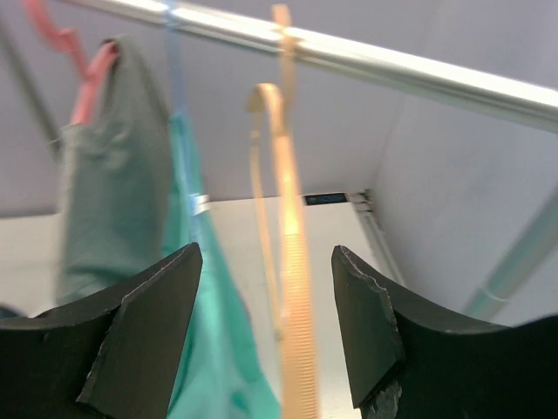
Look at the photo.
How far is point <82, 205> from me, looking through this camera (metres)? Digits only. 0.305
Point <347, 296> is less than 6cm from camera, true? no
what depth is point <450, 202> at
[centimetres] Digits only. 58.5
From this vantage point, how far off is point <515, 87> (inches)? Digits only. 6.7
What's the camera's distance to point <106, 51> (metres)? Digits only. 0.397
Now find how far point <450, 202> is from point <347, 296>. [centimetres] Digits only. 53.6
